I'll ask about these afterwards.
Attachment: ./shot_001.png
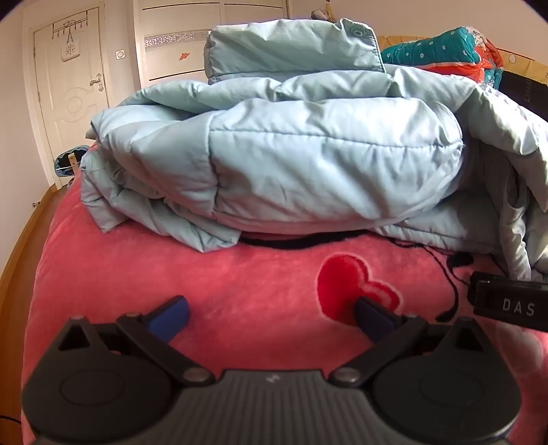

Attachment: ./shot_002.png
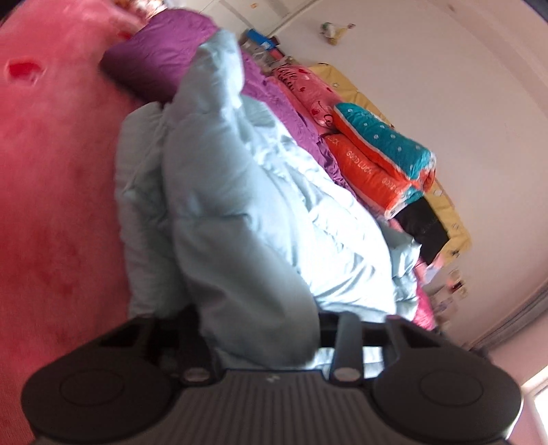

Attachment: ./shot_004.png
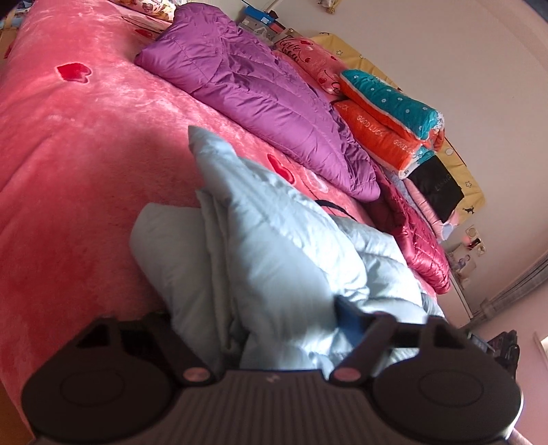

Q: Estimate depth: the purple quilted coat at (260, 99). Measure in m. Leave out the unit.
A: 0.30
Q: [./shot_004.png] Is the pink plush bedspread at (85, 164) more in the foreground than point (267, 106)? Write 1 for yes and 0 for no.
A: 1
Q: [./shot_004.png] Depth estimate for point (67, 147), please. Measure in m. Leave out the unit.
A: 0.12
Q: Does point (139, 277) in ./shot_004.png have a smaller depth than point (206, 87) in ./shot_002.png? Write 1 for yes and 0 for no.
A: 0
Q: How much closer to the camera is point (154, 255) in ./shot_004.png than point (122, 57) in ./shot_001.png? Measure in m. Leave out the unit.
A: 1.48
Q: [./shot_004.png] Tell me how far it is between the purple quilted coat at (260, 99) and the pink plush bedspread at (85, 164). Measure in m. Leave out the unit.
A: 0.25
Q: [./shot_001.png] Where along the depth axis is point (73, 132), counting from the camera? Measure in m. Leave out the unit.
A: 1.71
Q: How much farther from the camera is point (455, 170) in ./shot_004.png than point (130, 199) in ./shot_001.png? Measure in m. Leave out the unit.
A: 1.18
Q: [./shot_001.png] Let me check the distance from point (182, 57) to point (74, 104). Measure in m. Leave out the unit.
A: 1.13
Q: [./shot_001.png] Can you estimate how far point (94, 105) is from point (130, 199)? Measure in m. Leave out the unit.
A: 2.51
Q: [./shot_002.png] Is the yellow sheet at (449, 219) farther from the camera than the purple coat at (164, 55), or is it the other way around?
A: yellow sheet
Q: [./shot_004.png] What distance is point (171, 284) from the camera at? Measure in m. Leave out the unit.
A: 0.10
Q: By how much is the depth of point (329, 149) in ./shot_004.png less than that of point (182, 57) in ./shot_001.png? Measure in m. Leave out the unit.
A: 1.26
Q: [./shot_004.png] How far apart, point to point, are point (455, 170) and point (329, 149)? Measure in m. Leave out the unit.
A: 1.53
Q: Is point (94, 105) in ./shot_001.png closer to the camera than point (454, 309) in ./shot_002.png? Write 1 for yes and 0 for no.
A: 0
